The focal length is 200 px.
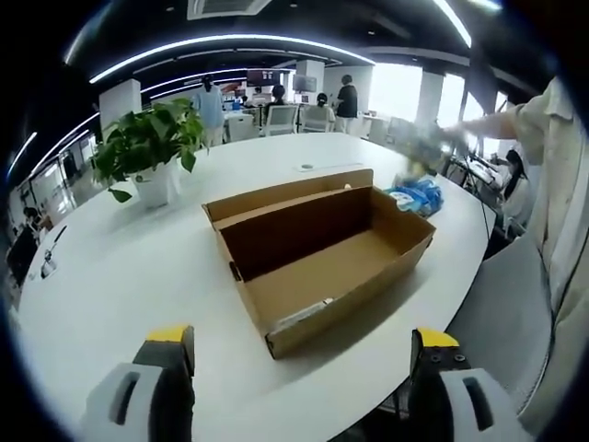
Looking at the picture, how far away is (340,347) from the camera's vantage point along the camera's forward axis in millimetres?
214

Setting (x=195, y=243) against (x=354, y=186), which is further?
(x=354, y=186)

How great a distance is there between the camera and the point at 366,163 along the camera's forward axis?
0.735 m

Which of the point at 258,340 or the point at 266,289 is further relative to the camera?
the point at 266,289

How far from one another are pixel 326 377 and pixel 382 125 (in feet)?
16.536

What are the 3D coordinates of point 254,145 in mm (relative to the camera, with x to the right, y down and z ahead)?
(-250, -485, 876)

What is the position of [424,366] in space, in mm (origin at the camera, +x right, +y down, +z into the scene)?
(56, 58, 62)

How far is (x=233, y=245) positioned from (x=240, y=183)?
1.111 feet

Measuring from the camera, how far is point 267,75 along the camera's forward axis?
2292 millimetres

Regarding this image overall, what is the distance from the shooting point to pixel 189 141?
406mm

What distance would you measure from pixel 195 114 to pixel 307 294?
584 millimetres

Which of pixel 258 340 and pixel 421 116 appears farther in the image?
pixel 421 116

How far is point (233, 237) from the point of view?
24.9cm

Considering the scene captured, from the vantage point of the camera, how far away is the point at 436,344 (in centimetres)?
7.5

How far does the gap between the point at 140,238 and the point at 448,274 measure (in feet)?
2.234

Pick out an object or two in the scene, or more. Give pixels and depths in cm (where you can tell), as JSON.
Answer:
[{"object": "white table", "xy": [120, 276]}, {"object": "potted plant", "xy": [147, 147]}, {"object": "brown shoe box", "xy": [322, 253], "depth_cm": 33.3}, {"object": "grey chair", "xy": [502, 314]}]

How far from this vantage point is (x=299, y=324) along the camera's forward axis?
0.161m

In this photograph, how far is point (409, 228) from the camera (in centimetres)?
30.6
